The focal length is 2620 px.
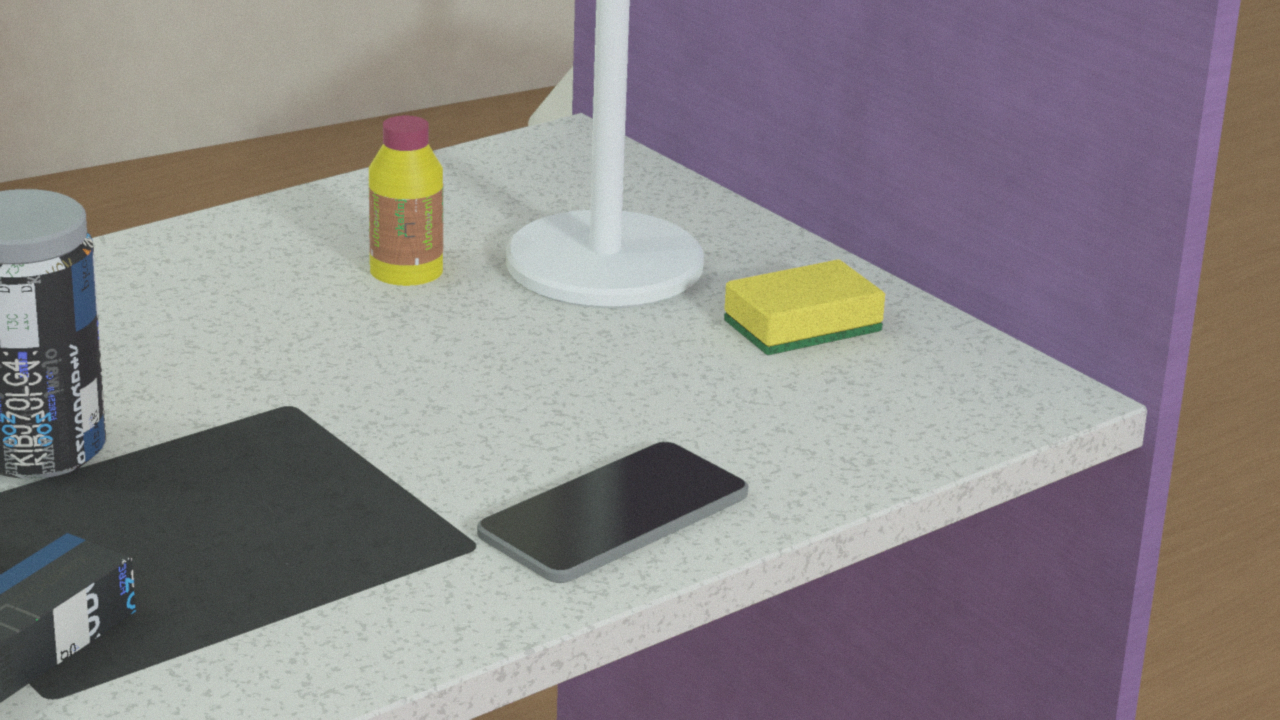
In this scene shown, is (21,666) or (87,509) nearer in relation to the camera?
(21,666)

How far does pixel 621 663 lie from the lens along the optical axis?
7.228ft

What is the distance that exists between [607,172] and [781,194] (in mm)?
173

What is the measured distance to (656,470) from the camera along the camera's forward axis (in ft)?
5.00

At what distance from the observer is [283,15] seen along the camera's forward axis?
397.3cm

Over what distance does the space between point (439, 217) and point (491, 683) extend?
473mm

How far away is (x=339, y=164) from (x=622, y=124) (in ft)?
7.43

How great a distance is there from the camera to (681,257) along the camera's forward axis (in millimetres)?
1775

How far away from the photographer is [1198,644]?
285.6 centimetres

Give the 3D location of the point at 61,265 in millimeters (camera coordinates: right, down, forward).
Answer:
(-321, -52, 1453)

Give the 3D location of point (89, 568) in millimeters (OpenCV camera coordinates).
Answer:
(-286, 108, 1358)

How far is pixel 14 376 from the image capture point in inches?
57.84

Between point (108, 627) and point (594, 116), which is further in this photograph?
point (594, 116)

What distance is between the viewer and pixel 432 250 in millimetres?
1750

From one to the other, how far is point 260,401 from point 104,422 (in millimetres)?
107

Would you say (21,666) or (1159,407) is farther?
(1159,407)

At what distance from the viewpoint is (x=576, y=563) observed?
1.43 metres
